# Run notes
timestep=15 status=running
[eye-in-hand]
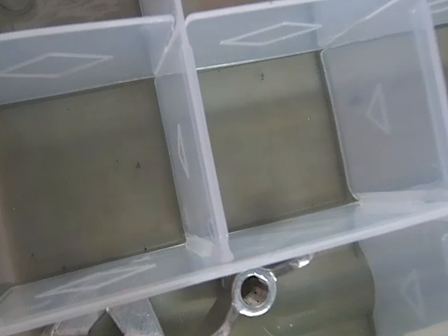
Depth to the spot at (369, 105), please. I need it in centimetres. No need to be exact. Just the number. 16
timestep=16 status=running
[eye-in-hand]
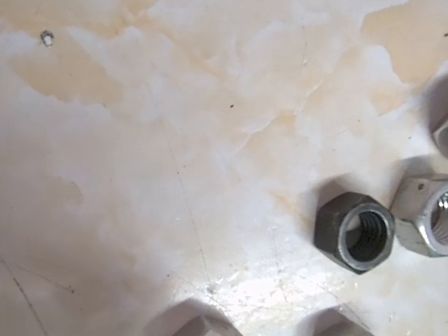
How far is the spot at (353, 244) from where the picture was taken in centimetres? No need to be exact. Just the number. 14
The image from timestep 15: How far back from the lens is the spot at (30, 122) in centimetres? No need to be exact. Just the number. 15
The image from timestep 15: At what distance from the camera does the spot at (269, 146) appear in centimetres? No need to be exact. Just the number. 17
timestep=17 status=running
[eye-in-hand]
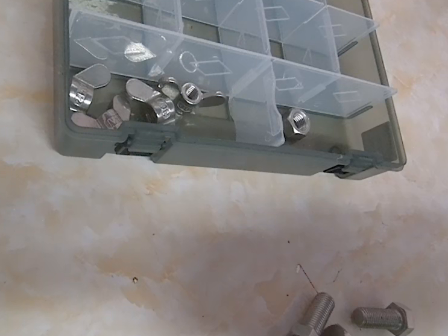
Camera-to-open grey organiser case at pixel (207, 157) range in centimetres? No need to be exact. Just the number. 29
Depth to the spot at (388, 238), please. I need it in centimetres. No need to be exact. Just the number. 41
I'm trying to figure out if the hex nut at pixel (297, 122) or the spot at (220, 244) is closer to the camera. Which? spot at (220, 244)
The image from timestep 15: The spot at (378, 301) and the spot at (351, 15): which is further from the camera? spot at (378, 301)
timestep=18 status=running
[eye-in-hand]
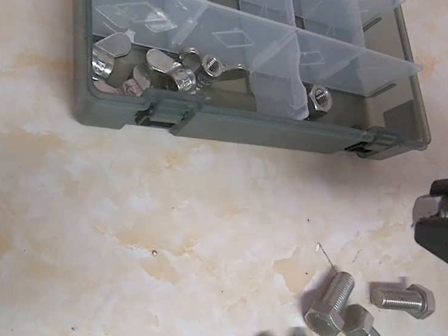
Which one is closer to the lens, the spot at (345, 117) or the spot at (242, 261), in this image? spot at (242, 261)
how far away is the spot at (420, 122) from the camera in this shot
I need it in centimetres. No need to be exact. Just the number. 38
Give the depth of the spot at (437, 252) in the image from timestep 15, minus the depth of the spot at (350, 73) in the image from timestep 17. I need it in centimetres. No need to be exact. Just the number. -29
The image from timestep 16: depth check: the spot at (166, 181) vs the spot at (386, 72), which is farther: spot at (386, 72)
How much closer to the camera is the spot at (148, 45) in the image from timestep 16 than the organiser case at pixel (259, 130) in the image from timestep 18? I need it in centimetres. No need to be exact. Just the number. 17
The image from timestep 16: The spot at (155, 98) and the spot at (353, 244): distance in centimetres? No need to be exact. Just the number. 8
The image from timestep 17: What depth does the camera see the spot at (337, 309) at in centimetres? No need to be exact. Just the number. 35
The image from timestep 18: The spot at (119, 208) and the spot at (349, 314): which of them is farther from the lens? spot at (349, 314)
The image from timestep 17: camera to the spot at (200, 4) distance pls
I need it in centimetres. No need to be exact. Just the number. 34
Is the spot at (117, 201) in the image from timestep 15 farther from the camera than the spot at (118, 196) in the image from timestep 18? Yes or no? No
